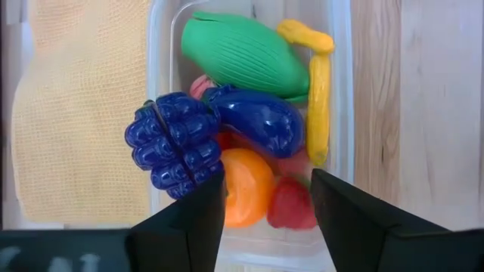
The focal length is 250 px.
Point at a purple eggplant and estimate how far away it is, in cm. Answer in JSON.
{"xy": [261, 121], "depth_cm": 13.6}
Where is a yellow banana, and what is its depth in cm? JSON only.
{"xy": [318, 91], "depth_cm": 14.0}
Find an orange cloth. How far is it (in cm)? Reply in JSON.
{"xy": [83, 113], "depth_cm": 20.4}
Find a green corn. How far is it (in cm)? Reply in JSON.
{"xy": [246, 53], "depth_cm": 14.7}
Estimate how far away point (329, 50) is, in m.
0.127
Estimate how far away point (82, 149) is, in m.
0.211
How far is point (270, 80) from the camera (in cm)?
14.9
